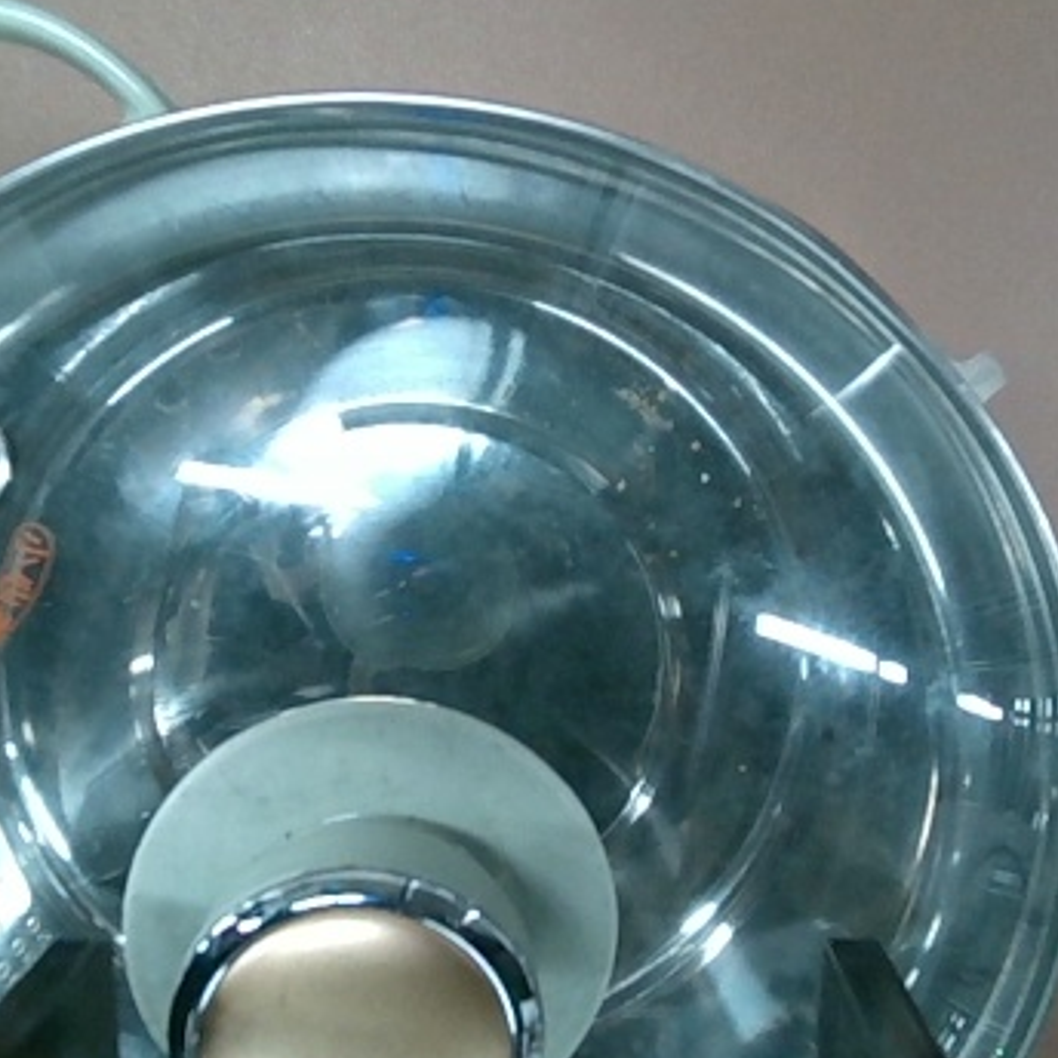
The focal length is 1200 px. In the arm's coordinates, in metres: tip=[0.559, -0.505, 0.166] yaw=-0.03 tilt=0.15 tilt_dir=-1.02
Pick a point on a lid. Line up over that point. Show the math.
Lid: pixel (259, 410)
Spot straight below the gripper: (470, 965)
Gap right in the picture ≈ -0.032 m
Gap up in the picture ≈ 0.071 m
Picture right, in the arm's axes = (cos(yaw), sin(yaw)) = (cos(-0.03), sin(-0.03)) = (1.000, -0.030)
Picture up, in the arm's axes = (-sin(yaw), cos(yaw)) = (0.030, 1.000)
Move = gap right × picture right + gap up × picture up = -0.032 × (1.000, -0.030) + 0.071 × (0.030, 1.000) = (-0.030, 0.072) m
New position = tip + move = (0.559, -0.505) + (-0.030, 0.072) = (0.529, -0.433) m
Distance to move = √((-0.030)² + 0.072²) = 0.078 m
Lined up to begin with (within 0.02 m)? 0.078 ≥ 0.02, so no
